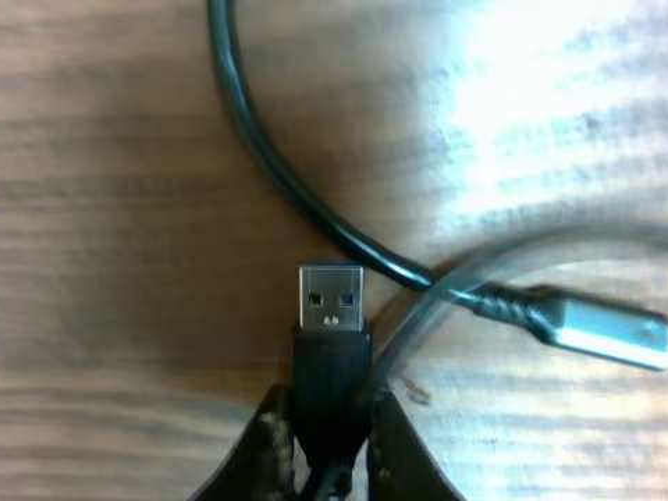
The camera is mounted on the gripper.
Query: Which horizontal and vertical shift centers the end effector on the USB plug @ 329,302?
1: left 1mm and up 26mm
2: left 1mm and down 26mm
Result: 1: left 1mm and up 26mm
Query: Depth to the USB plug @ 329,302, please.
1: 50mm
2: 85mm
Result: 2: 85mm
